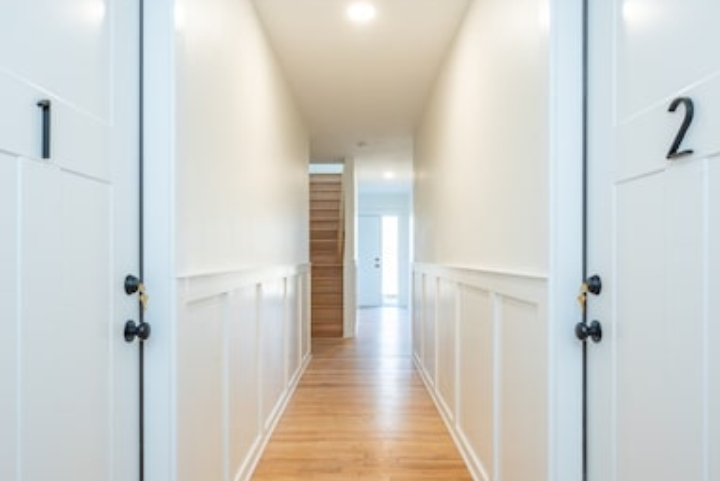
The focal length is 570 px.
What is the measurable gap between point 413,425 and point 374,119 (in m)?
2.77

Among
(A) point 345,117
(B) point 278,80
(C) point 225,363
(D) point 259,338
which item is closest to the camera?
(C) point 225,363

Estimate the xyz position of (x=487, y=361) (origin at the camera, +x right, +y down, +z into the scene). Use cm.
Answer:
(52, 50, 235)

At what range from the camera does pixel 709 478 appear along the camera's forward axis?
3.28ft

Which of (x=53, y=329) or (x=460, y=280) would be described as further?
(x=460, y=280)

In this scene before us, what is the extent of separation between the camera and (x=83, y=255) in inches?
49.6

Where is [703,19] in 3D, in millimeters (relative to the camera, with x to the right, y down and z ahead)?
(614, -392, 1031)

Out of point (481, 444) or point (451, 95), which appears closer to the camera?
point (481, 444)

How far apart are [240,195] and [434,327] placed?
206 centimetres

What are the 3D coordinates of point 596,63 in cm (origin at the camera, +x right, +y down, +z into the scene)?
(62, -46, 151)

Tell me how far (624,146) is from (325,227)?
19.9ft

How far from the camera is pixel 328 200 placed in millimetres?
7398

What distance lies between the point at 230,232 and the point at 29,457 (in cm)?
134

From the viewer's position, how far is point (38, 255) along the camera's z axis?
1.08m

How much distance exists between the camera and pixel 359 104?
4.60m

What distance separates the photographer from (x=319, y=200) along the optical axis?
740cm

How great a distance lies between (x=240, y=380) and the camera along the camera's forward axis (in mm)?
2413

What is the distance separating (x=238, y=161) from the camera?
2474 mm

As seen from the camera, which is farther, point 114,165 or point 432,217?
point 432,217

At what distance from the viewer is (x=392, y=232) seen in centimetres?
1176

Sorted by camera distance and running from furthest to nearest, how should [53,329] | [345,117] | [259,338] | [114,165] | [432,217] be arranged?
[345,117]
[432,217]
[259,338]
[114,165]
[53,329]

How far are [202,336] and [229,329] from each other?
36 cm

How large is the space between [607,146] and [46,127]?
126 centimetres
